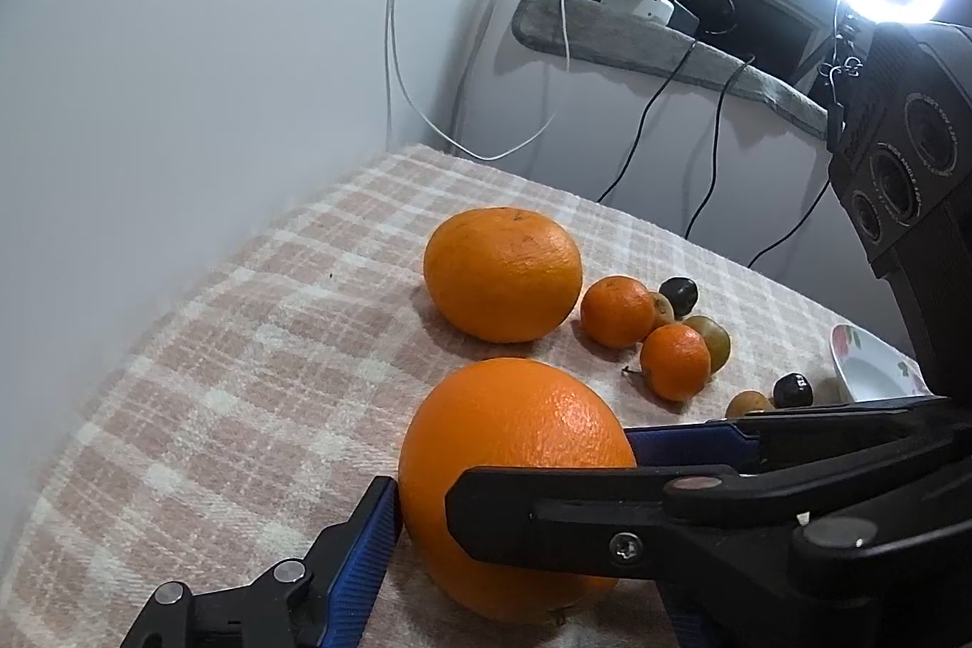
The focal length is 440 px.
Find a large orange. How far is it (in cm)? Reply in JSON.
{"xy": [501, 271], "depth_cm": 17.8}
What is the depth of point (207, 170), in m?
0.160
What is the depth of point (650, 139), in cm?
48.3
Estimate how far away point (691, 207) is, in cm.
53.0
